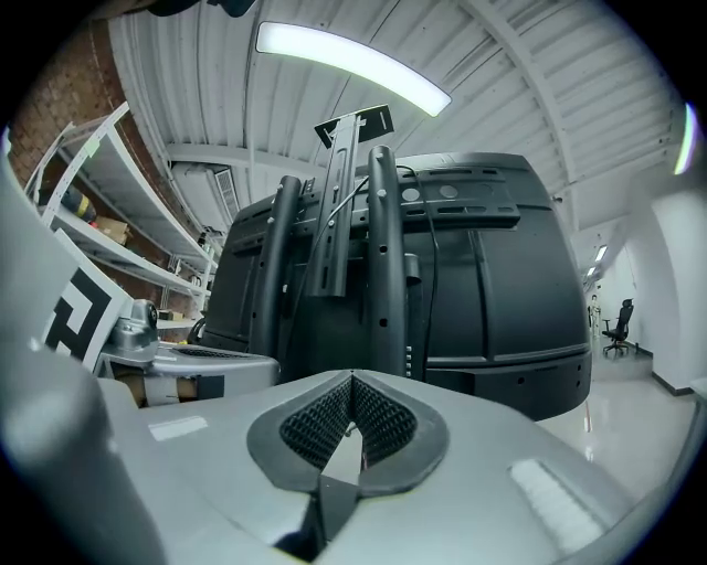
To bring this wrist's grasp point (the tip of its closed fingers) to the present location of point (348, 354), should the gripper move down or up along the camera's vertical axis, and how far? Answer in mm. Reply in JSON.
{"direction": "down", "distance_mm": 69}

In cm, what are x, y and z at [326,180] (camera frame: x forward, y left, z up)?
(33.8, 6.3, 23.7)

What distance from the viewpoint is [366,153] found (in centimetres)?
147.1

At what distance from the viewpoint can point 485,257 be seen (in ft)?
0.91

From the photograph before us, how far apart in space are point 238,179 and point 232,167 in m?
0.21

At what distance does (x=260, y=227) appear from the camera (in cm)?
52.0

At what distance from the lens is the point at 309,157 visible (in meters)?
1.52

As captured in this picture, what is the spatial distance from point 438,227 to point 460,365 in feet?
0.77

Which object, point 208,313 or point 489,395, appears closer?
point 489,395

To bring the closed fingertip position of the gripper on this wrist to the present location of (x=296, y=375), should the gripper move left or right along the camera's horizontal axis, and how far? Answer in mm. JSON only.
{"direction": "left", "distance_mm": 109}

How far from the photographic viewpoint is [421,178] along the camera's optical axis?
0.895 ft

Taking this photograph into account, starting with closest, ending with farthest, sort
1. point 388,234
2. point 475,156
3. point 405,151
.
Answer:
point 388,234
point 475,156
point 405,151

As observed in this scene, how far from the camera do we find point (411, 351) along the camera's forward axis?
26.9 cm

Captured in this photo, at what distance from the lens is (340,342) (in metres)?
0.29

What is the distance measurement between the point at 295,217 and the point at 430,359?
384mm

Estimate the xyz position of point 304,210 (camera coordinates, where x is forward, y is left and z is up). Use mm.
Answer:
(344, 111, 167)

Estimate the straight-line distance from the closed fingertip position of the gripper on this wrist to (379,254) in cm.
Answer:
14.1

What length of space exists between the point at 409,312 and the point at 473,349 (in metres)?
0.13

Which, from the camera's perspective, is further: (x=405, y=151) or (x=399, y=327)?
(x=405, y=151)

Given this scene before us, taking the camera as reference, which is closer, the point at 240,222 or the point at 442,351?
the point at 442,351

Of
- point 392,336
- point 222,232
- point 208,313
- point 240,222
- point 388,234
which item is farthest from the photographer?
point 222,232

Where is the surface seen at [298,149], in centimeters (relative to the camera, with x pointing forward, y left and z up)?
(141.3, 57.9, 142.0)

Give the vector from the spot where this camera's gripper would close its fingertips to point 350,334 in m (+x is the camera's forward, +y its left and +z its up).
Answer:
(0.182, -0.001, -0.035)

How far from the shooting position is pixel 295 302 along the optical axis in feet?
1.13

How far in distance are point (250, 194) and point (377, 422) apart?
277.1 cm

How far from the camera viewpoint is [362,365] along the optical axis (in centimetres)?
26.6

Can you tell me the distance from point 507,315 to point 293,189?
1.632 ft
